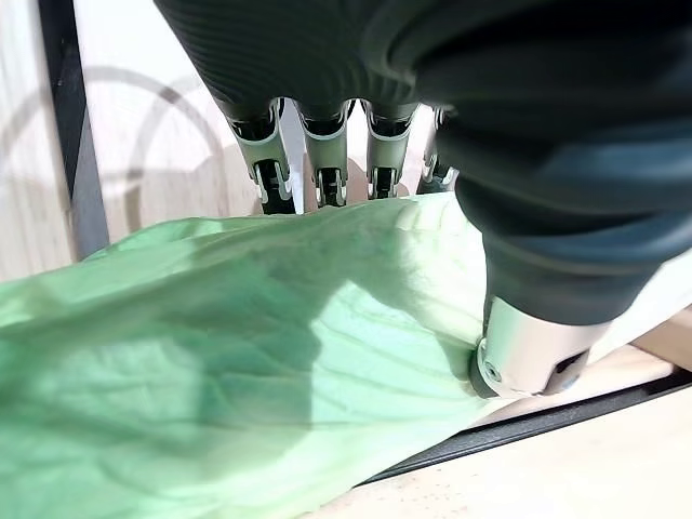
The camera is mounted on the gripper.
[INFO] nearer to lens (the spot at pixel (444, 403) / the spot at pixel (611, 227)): The spot at pixel (611, 227).
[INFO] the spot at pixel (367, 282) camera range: 4 in.
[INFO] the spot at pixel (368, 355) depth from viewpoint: 4 in.
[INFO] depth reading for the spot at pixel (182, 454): 4 in.
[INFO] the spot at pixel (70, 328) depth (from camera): 4 in.
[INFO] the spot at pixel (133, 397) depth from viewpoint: 4 in.
